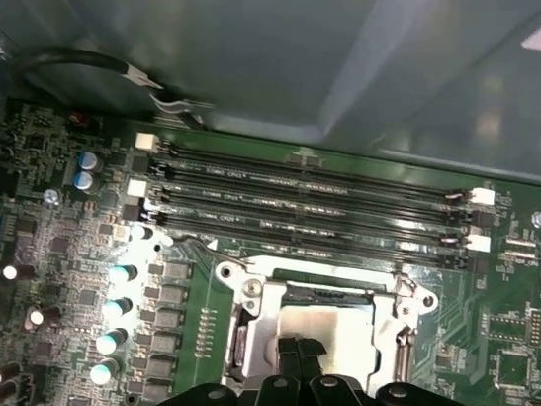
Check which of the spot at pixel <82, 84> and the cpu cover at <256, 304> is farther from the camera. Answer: cpu cover at <256, 304>
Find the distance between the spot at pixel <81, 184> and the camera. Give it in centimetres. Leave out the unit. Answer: 16.8
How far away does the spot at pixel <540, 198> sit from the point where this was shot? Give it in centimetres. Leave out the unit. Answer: 19.0
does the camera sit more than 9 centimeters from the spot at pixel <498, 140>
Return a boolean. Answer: True
